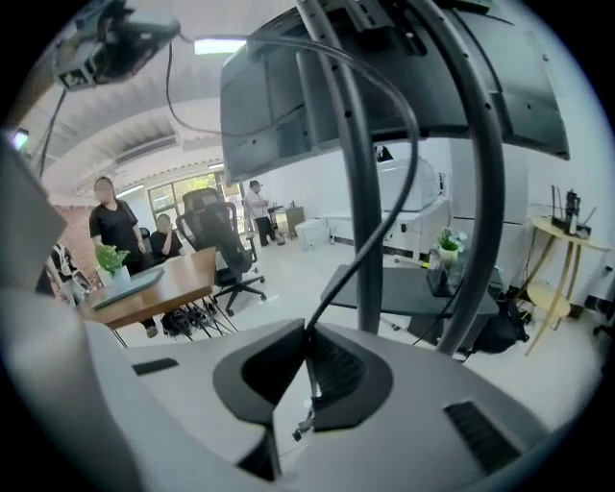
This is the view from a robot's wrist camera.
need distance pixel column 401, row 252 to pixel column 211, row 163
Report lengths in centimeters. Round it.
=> 525
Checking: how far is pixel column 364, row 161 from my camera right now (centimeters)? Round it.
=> 19
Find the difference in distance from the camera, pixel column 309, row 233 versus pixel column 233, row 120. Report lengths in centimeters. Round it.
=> 215
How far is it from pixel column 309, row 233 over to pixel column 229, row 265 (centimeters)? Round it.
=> 164
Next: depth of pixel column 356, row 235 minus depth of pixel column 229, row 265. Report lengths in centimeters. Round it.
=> -89
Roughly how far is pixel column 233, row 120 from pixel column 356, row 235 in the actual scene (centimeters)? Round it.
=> 61
